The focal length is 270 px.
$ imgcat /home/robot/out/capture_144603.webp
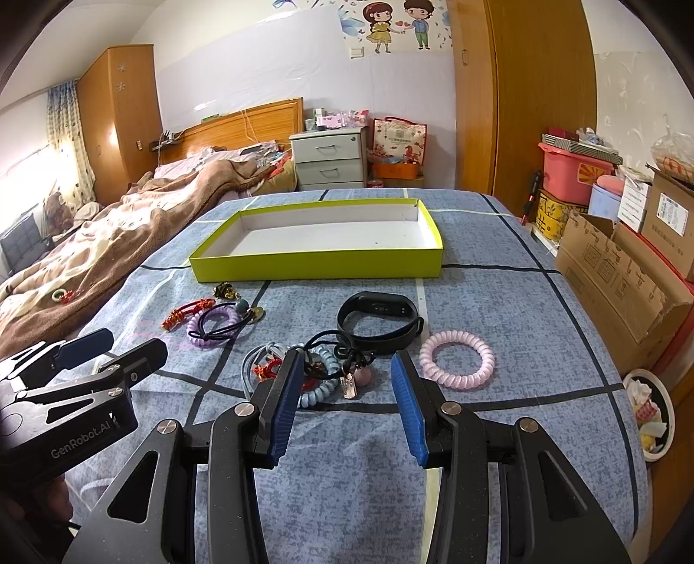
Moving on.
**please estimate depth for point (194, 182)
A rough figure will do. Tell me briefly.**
About 1030 millimeters.

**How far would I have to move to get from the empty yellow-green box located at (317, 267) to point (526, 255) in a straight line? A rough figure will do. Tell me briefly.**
About 255 millimeters, straight-line.

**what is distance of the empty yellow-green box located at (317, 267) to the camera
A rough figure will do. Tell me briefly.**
Approximately 259 millimeters.

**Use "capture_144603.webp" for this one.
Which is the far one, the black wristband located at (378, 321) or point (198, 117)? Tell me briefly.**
It's point (198, 117).

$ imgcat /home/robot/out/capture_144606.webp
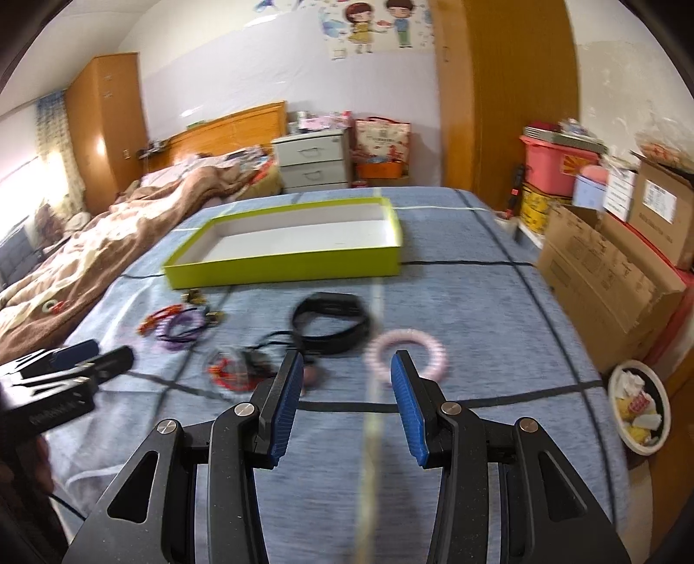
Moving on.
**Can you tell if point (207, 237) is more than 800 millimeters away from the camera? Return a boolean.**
False

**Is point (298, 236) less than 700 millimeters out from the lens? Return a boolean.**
True

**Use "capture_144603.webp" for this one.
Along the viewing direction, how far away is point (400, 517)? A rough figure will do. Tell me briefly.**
Maybe 97 millimeters.

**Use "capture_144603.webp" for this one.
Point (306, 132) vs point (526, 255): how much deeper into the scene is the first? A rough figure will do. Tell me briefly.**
1035 millimeters behind.

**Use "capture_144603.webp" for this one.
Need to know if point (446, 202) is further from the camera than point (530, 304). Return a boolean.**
True

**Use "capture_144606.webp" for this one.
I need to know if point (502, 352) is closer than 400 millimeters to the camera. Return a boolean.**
True

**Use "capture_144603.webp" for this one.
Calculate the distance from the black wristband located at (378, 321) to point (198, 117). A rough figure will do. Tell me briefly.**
They're about 2442 millimeters apart.

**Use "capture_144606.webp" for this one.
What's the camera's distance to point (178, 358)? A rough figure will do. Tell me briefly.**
I'd say 194 millimeters.

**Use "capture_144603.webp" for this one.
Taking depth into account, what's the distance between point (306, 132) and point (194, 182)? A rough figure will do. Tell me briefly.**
approx 679 millimeters

